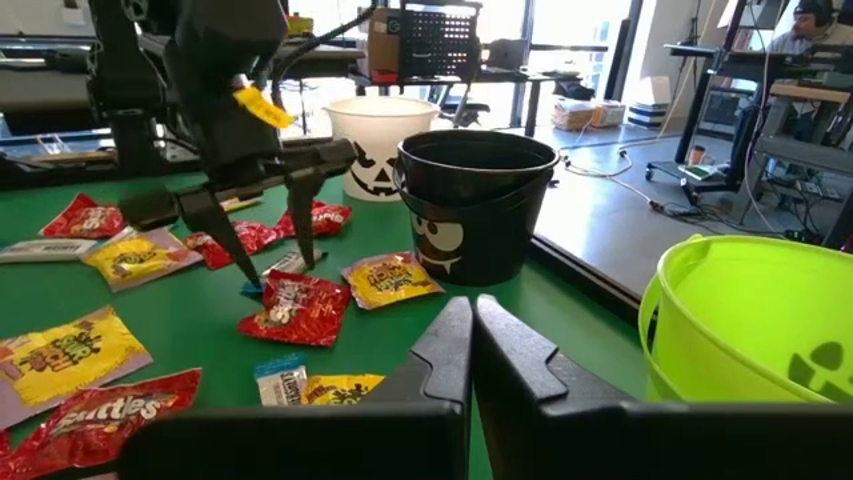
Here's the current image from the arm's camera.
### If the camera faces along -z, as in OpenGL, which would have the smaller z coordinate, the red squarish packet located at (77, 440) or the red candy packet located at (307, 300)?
the red candy packet

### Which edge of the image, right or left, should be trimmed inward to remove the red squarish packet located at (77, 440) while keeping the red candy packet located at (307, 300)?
left

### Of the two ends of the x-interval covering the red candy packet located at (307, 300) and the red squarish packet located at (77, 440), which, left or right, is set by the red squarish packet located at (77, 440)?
left

